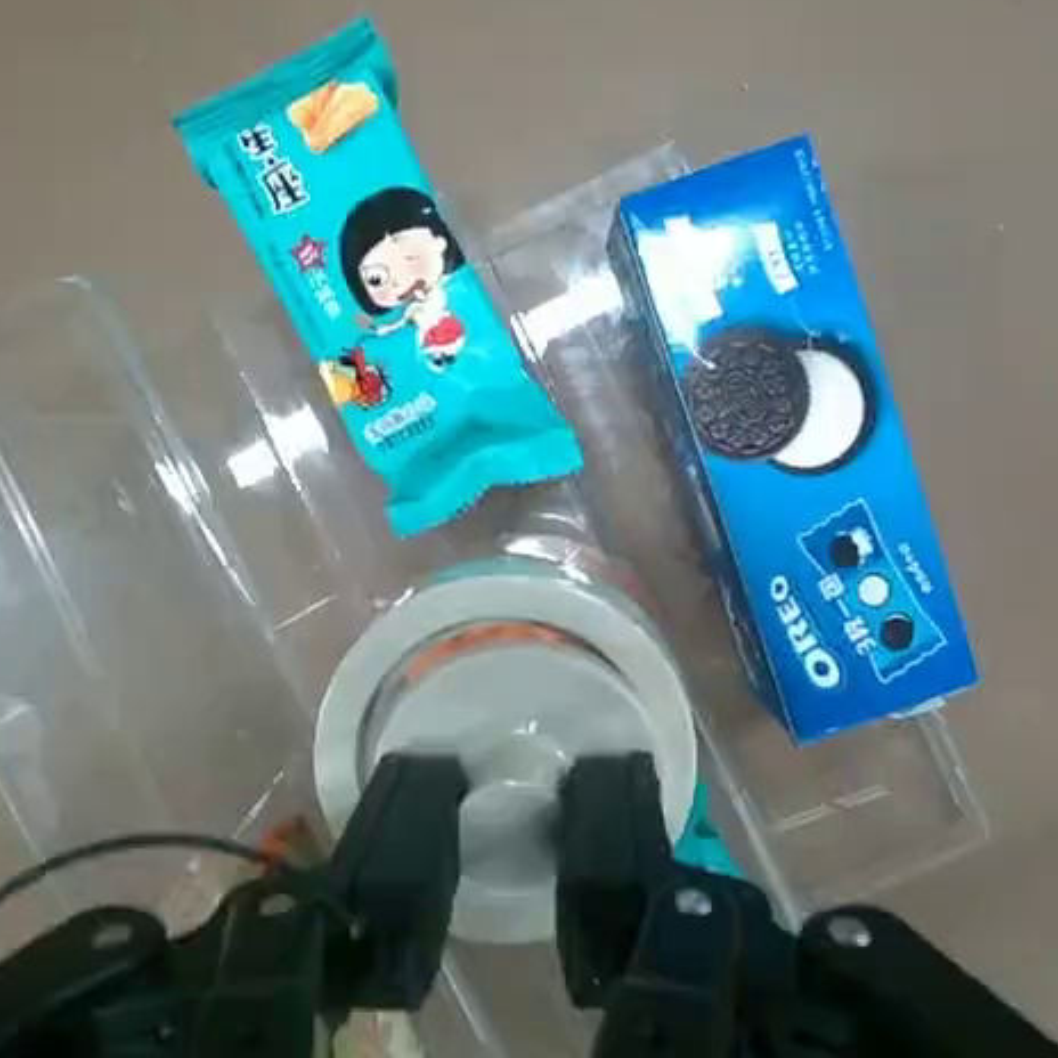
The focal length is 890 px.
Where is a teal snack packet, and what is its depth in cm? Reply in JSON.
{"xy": [304, 151], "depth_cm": 21.5}
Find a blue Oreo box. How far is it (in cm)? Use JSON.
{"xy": [730, 258], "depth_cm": 25.8}
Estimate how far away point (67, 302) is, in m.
0.335
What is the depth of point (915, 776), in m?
0.358
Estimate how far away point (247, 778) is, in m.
0.352
